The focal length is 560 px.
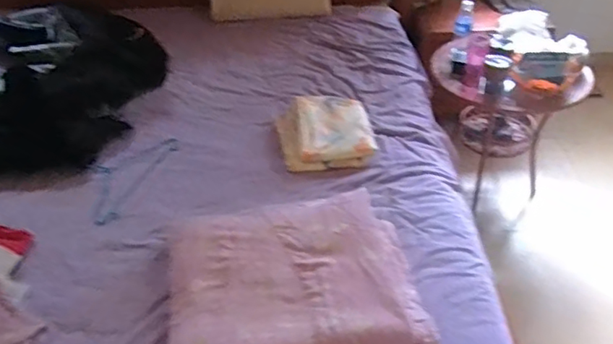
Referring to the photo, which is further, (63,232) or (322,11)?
(322,11)

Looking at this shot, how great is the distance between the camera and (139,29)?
2199 mm

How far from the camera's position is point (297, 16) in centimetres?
259.0

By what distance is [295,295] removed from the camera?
1.179 m

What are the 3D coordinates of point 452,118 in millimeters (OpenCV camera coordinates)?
(628, -232, 2419)

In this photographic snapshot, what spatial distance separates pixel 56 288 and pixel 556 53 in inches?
70.75

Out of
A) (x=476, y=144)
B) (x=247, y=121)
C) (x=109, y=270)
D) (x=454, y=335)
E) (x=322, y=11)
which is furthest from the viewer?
(x=322, y=11)

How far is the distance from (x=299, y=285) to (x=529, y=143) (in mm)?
1526

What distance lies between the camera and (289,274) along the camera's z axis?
122.2 cm

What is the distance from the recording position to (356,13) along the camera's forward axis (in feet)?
8.427

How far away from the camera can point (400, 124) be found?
1853mm

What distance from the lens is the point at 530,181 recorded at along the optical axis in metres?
2.482

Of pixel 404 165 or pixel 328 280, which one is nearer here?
pixel 328 280

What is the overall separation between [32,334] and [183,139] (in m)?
0.775

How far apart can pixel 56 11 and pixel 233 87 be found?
2.992ft

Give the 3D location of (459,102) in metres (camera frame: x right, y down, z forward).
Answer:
(0.652, -0.297, 2.393)

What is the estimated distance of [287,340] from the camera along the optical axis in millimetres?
1088

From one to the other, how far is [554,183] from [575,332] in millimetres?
887

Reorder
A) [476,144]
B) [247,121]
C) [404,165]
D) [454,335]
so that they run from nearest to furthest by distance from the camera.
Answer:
1. [454,335]
2. [404,165]
3. [247,121]
4. [476,144]

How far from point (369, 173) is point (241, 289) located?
0.593 m

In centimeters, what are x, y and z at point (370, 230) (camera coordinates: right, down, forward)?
(15.4, 14.0, 134.8)

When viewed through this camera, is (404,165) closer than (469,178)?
Yes

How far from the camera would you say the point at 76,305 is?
1.249 m
